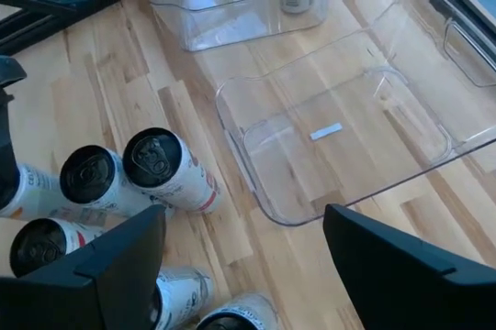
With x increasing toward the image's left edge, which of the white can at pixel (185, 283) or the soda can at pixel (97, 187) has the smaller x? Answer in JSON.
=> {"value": "the white can"}
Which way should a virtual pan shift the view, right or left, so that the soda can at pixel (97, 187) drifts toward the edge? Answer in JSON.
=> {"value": "right"}
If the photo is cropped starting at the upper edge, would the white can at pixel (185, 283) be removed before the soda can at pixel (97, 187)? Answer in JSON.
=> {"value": "no"}
